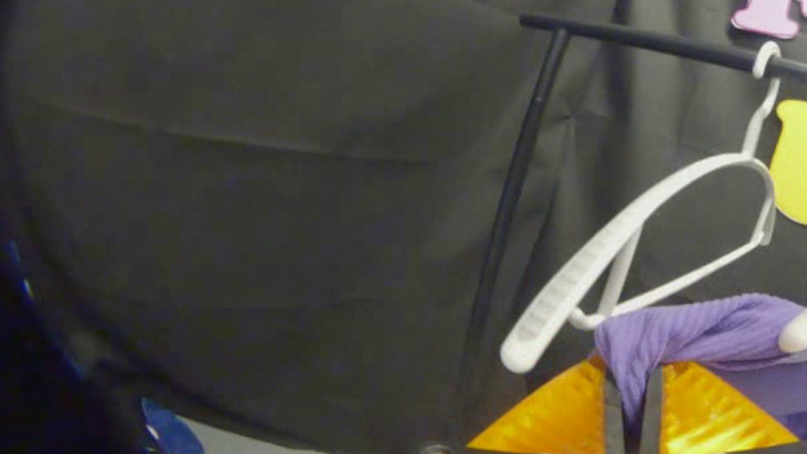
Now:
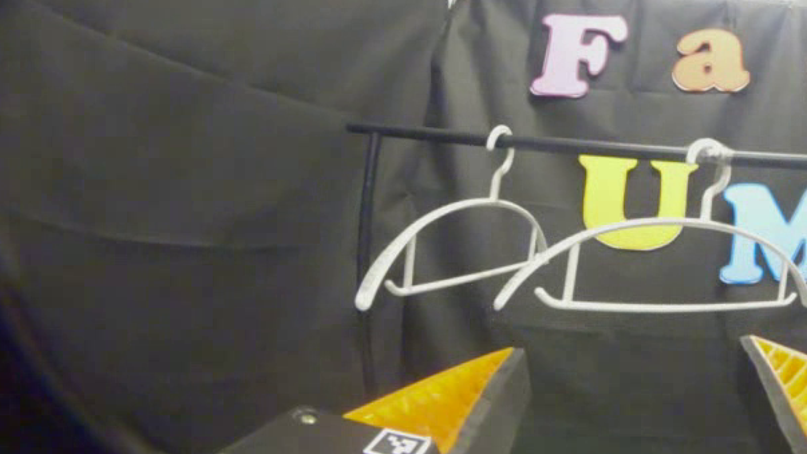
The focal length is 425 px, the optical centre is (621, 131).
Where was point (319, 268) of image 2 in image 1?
[448, 188]
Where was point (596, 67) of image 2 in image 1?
out of view
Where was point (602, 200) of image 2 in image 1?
[795, 163]
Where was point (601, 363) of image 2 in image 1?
hidden
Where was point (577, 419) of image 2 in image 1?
hidden
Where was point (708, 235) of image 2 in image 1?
out of view
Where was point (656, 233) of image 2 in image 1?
out of view
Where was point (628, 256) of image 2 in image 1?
out of view
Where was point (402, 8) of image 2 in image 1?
out of view
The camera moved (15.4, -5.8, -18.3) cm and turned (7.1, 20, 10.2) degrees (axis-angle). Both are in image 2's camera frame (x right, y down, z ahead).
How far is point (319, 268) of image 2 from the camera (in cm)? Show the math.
Same point in image 1: (448, 188)
Lens distortion: too large to triangulate
Depth by eye: about 83.5 cm
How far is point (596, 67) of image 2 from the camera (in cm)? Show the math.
Same point in image 1: out of view, so can't triangulate
Depth by eye: about 138.8 cm
